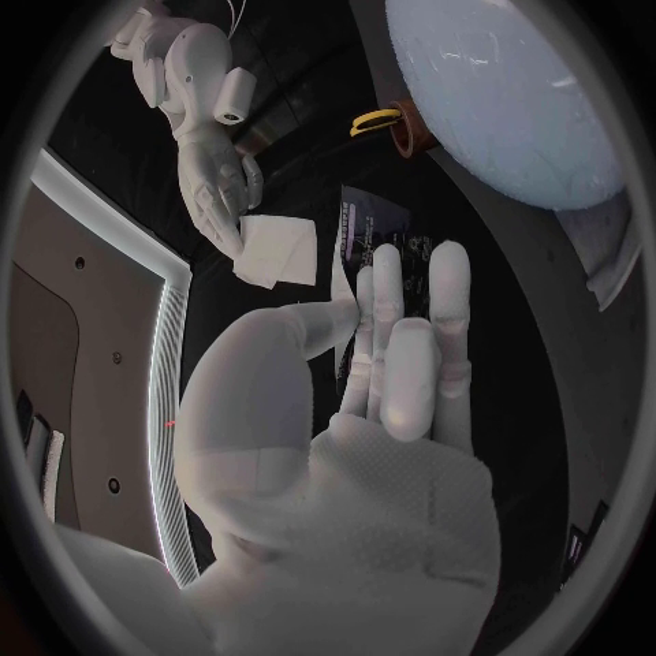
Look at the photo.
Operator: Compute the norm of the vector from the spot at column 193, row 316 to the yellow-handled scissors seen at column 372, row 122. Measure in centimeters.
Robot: approx 144.1 cm
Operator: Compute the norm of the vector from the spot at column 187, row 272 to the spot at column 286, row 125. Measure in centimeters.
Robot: approx 123.0 cm
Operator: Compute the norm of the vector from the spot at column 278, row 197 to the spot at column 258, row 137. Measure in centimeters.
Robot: approx 32.5 cm
